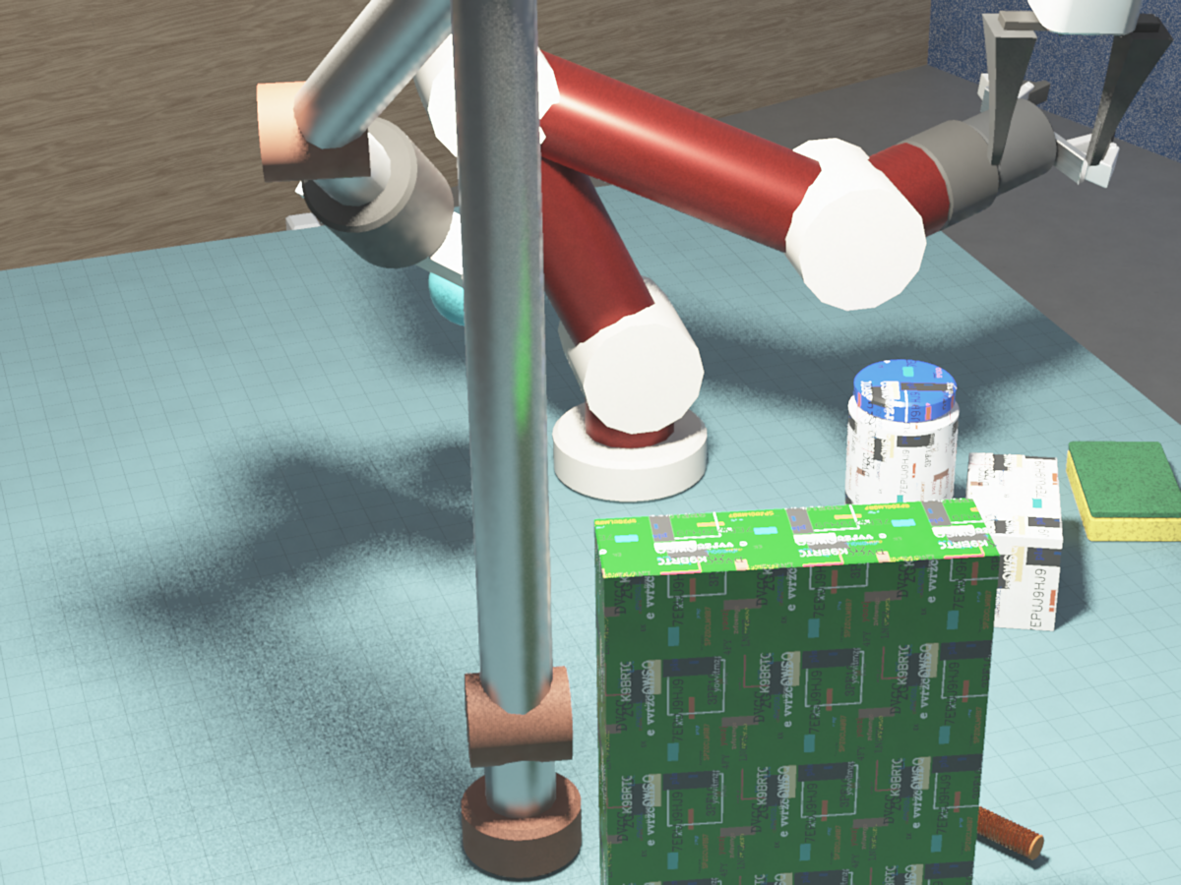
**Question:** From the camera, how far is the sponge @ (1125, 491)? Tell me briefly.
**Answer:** It's roughly 1.6 m from the lens.

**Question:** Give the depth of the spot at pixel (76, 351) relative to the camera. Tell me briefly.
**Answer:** Somewhere near 1.9 m.

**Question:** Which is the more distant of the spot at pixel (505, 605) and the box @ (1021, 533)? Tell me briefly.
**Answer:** I'd go with the box @ (1021, 533).

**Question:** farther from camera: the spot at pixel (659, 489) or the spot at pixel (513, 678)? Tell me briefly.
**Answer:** The spot at pixel (659, 489) sits farther back.

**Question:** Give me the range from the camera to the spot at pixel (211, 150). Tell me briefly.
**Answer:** I'd estimate 4.3 m.

